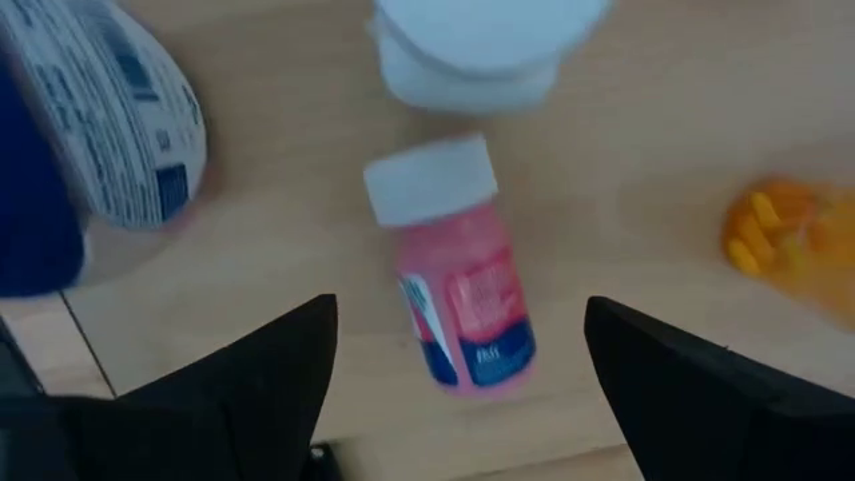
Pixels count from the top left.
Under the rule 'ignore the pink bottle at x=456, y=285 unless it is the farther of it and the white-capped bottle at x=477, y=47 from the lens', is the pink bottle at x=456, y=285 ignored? no
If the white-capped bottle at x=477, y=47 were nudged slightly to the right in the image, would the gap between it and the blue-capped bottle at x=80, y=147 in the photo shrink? no
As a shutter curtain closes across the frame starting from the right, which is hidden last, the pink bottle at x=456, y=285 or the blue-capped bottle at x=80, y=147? the blue-capped bottle
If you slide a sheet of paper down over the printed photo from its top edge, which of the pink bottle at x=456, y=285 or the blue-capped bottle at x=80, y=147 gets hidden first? the blue-capped bottle
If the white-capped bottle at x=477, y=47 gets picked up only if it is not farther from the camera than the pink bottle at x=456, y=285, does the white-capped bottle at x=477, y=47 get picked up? yes
